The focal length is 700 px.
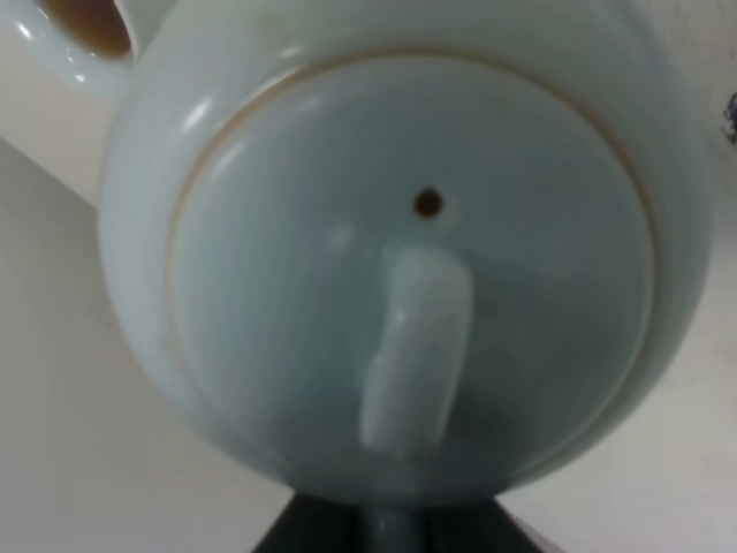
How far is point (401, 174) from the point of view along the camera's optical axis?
7.6 cm

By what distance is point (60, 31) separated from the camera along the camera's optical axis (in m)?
0.206

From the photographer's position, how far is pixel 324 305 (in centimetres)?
7.9

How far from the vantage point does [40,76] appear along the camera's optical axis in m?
0.309

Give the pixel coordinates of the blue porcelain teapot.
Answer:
(404, 252)

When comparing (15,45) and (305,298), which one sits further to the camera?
(15,45)

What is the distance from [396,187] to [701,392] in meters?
0.201

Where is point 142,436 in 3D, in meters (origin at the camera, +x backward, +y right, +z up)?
(-0.391, -0.129, -0.086)

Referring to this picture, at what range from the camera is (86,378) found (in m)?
0.392

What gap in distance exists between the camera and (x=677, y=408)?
9.95 inches

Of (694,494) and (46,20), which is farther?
(694,494)

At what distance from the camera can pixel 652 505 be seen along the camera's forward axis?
0.322m

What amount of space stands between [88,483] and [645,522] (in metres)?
0.286

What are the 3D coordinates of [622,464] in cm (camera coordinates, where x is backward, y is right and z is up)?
(-30.7, 10.8, -8.0)

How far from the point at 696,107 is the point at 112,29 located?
0.160 meters

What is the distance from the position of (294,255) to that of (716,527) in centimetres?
29.8

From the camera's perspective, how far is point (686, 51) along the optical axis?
15.1 cm

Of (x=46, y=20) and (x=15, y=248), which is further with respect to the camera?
(x=15, y=248)
